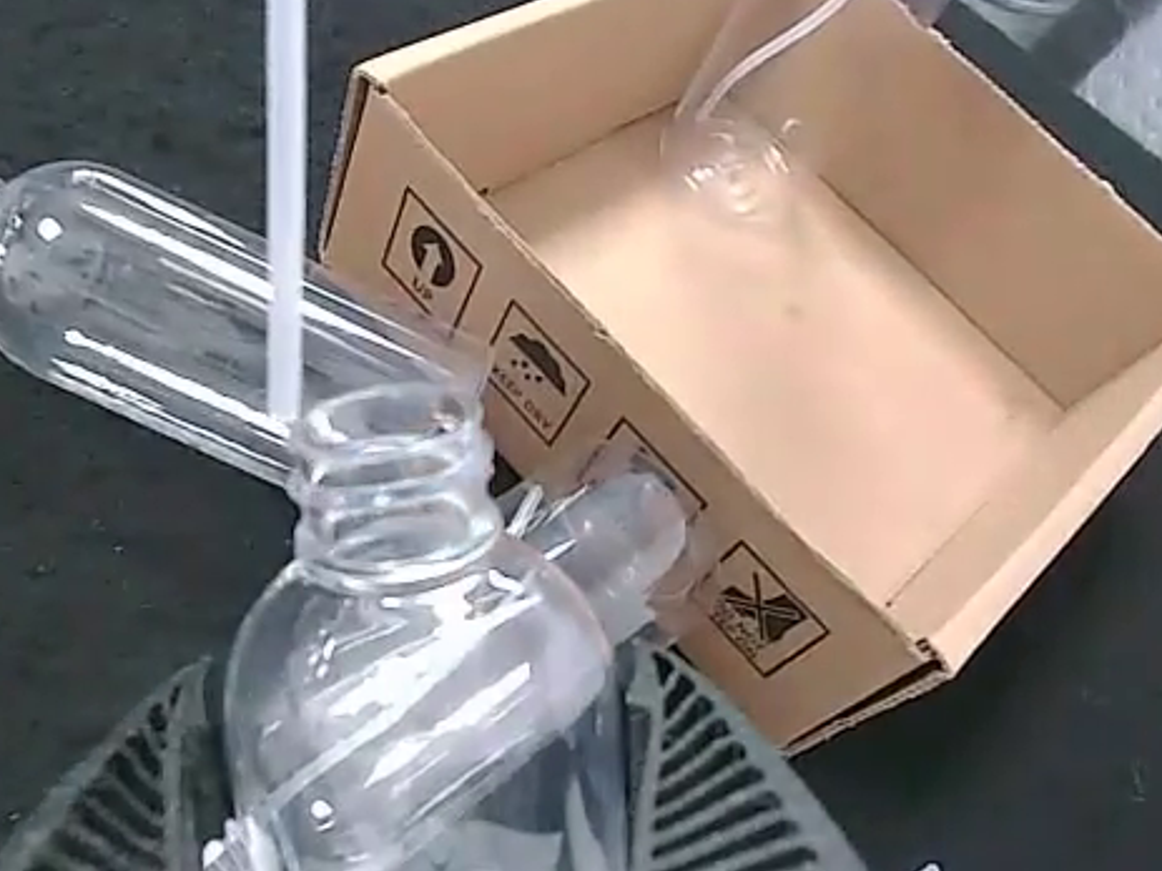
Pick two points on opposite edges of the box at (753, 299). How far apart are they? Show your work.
Actual size ≈ 15.5 cm
Endpoints: (447, 35), (1052, 556)
Apparent size = sqrt((1052 - 447)^2 + (556 - 35)^2) = 798 px
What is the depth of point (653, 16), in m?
0.282
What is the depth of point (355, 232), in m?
0.248
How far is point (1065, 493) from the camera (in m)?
0.226
